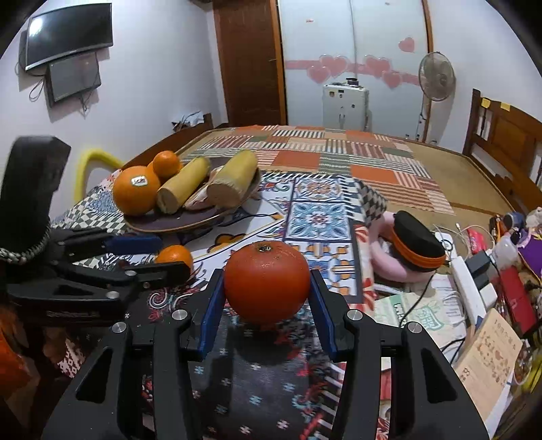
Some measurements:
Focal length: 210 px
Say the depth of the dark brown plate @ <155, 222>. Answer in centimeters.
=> 23.4 centimeters
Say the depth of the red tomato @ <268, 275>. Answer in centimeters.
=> 10.1 centimeters
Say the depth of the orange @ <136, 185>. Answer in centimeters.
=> 20.7 centimeters
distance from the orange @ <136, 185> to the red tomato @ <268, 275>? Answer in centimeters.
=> 19.7 centimeters
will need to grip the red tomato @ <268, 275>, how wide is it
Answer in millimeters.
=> 45 millimeters
